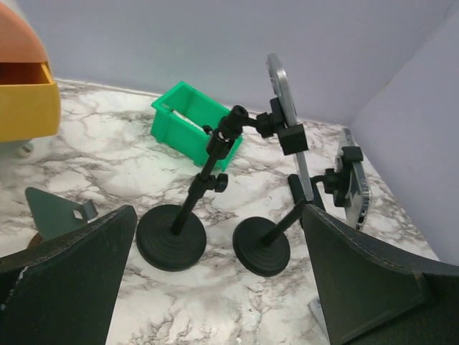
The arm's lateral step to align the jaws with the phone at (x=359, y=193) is 15 cm to the right.
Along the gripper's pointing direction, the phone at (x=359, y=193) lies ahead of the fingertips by 10 cm.
